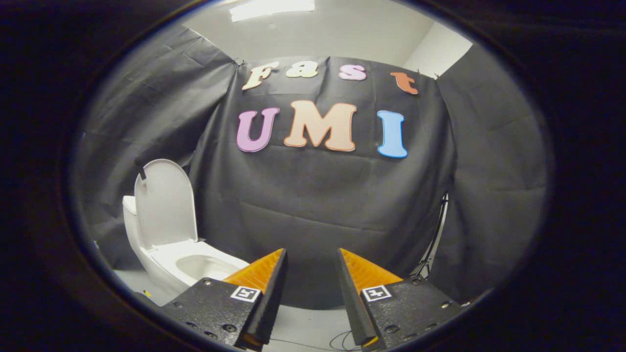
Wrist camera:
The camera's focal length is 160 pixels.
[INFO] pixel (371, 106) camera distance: 70 cm
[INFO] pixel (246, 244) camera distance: 69 cm
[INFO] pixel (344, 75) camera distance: 72 cm
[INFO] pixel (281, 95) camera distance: 77 cm
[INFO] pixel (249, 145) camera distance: 77 cm
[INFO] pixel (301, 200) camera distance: 70 cm
